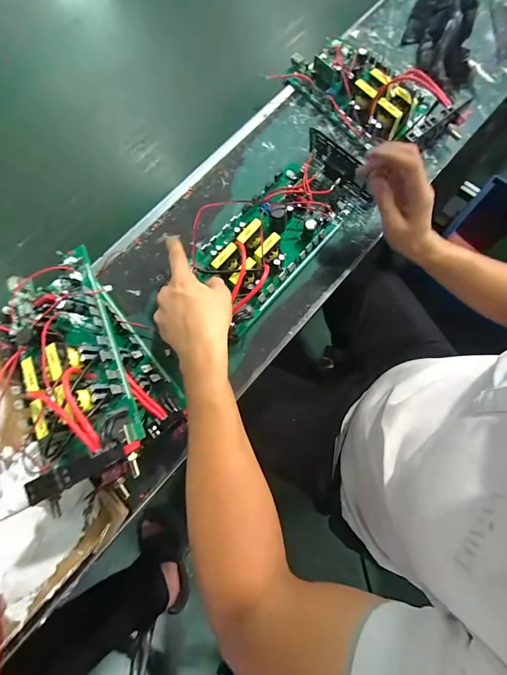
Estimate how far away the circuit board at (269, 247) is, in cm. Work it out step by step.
Edges: (337, 143), (204, 279)
Physical span ≈ 26.5 cm
Apparent span = √((337 - 204)² + (279 - 143)²) = 190 px
Focal length ≈ 310 px
Depth = focal length · physical span / apparent span = 310 · 26.5 / 190 = 43.2 cm
